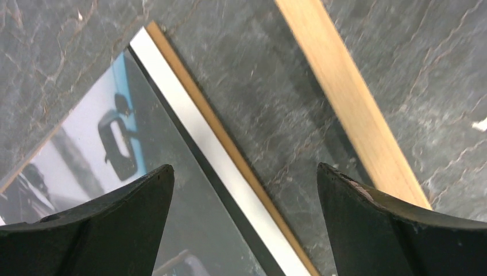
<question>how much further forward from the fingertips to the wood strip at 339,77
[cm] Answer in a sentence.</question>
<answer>The wood strip at 339,77 lies ahead of the gripper tips, along the gripper axis, by 3.0 centimeters.</answer>
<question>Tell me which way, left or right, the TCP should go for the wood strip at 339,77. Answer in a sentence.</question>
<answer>Compared with the jaws, the wood strip at 339,77 is off to the right.</answer>
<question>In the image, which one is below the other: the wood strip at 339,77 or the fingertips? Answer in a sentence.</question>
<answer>In the image, the fingertips are below the wood strip at 339,77.</answer>
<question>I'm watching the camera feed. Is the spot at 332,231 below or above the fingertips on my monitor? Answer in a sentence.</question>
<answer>The spot at 332,231 appears below the fingertips in the photo.</answer>
